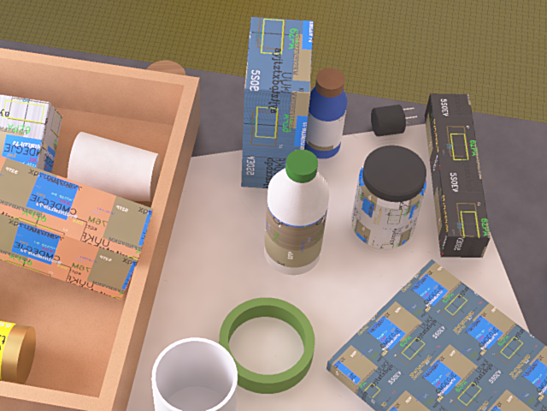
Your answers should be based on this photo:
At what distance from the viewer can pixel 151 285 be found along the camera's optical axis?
3.450 ft

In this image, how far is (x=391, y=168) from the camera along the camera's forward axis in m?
1.069

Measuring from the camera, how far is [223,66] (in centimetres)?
216.9

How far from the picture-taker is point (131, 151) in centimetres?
110.8

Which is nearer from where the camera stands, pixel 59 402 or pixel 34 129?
pixel 59 402

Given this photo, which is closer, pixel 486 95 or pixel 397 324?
pixel 397 324

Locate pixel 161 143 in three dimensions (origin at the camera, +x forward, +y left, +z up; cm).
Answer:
(119.7, 12.6, 7.0)

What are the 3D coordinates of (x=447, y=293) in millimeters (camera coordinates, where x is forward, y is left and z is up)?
(1085, -177, -89)

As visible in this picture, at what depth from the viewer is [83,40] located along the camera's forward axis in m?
2.193

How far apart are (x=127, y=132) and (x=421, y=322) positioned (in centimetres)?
39.6

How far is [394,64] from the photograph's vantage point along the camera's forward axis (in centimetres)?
219.3

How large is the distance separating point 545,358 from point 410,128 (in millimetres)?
319

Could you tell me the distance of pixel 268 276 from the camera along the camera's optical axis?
43.60 inches

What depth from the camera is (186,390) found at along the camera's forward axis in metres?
1.025

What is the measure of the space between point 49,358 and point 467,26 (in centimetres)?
147.5

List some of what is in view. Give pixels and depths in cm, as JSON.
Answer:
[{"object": "cup", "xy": [114, 168], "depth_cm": 109.6}, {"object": "box", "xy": [25, 216], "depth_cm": 99.6}]

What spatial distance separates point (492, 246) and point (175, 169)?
0.348m
